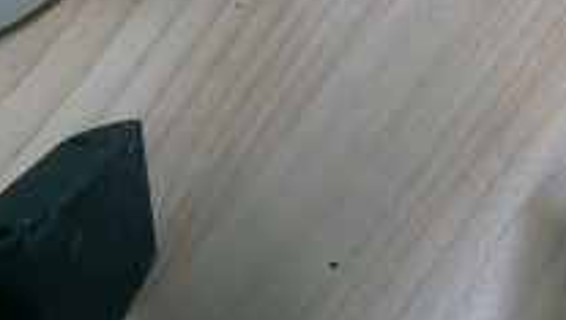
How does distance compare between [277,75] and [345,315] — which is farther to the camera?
[277,75]

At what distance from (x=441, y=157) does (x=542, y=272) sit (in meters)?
0.03

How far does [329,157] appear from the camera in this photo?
111 mm

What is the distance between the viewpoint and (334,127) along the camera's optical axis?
0.11 metres

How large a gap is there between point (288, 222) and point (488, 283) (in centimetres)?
3.6

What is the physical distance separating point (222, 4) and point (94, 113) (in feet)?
0.12

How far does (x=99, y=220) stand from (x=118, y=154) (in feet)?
0.03

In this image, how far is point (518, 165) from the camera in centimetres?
10.8

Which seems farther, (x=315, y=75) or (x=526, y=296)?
(x=315, y=75)

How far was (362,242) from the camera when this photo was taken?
103 mm

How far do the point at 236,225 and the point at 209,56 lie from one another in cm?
3.7

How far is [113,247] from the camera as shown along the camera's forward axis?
0.08 meters

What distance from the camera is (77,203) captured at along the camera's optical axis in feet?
0.24

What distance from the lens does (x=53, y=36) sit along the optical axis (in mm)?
127

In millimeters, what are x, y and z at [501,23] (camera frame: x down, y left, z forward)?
(-29, -46, 122)

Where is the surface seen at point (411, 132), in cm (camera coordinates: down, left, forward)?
(-0.5, -2.5, 11.2)

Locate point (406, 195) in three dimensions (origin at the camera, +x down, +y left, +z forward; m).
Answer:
(0.007, -0.023, 0.107)

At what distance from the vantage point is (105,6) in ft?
0.42

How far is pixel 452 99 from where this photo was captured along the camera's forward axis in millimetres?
115

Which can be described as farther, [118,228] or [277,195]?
[277,195]

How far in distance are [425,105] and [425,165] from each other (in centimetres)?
1.3
